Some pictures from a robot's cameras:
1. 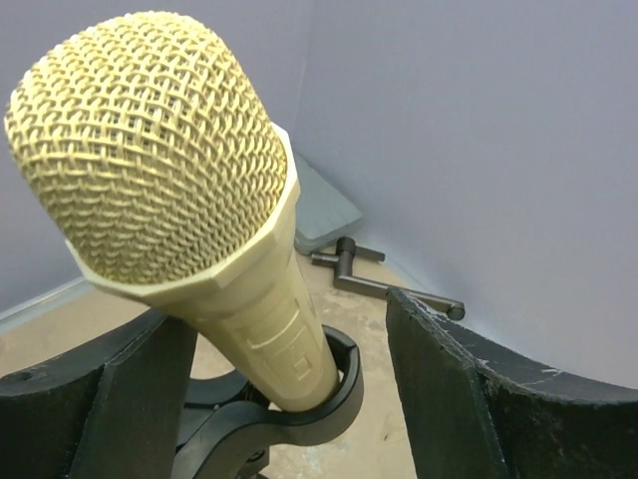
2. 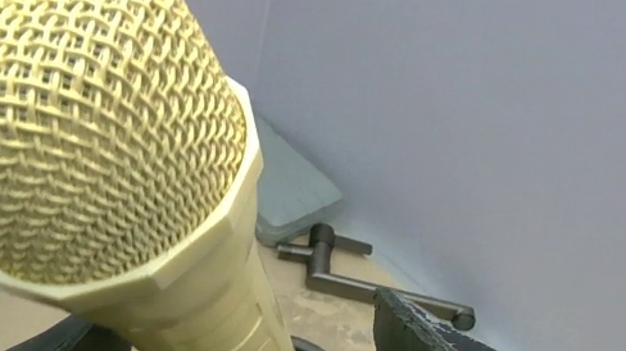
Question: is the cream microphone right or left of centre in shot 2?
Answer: left

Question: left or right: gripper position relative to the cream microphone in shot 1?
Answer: right

